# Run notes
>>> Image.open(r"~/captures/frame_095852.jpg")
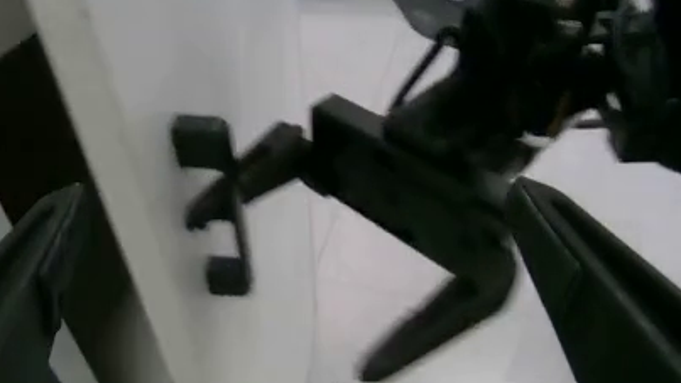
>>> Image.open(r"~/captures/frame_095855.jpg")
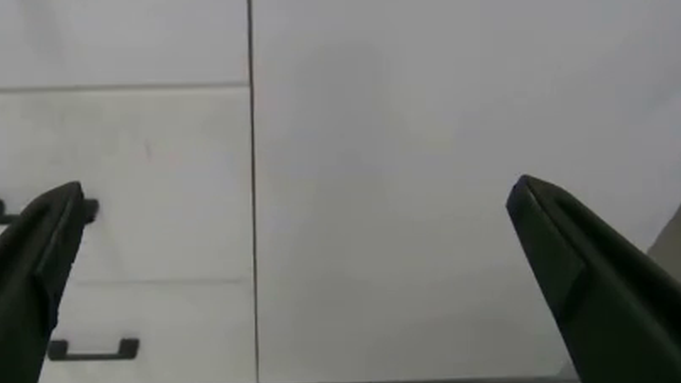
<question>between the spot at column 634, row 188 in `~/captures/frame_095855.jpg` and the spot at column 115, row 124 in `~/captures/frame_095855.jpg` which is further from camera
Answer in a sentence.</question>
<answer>It would be the spot at column 634, row 188 in `~/captures/frame_095855.jpg`.</answer>
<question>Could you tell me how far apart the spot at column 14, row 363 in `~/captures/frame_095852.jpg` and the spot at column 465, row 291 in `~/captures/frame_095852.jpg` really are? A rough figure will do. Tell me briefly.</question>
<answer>About 0.20 m, straight-line.</answer>
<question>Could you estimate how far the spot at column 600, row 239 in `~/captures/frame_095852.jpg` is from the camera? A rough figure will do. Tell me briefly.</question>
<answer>0.11 m from the camera.</answer>
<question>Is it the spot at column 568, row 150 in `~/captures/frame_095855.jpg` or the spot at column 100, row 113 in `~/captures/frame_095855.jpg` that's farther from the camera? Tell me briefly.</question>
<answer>the spot at column 568, row 150 in `~/captures/frame_095855.jpg`</answer>
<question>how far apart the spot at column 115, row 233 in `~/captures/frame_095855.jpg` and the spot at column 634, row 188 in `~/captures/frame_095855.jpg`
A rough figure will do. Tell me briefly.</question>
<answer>0.47 m</answer>
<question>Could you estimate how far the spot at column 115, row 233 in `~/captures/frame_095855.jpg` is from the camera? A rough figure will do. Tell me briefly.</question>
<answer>About 0.48 m from the camera.</answer>
